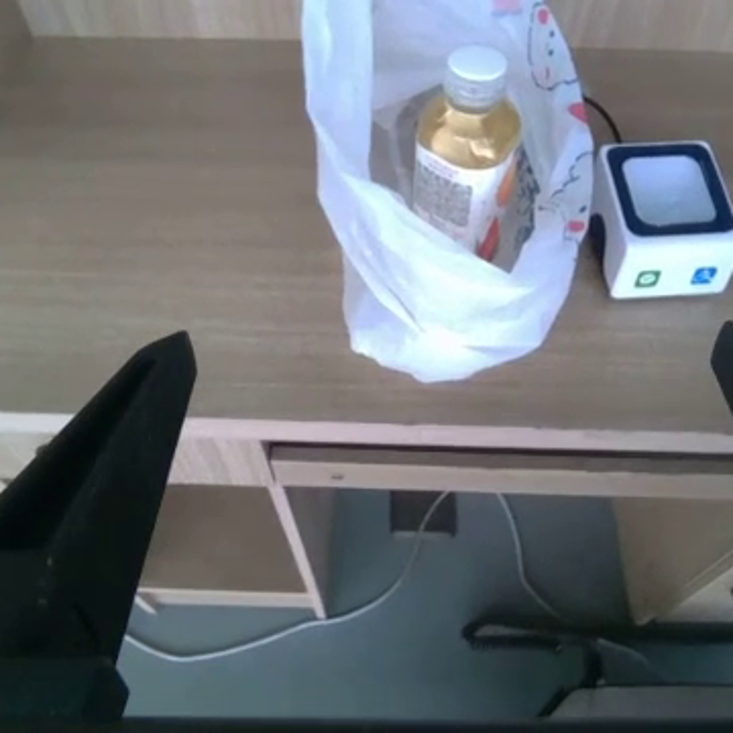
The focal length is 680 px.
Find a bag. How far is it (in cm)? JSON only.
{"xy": [430, 265], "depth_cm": 38.6}
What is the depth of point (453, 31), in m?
0.570
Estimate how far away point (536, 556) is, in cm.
113.6
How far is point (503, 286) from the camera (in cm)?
38.1
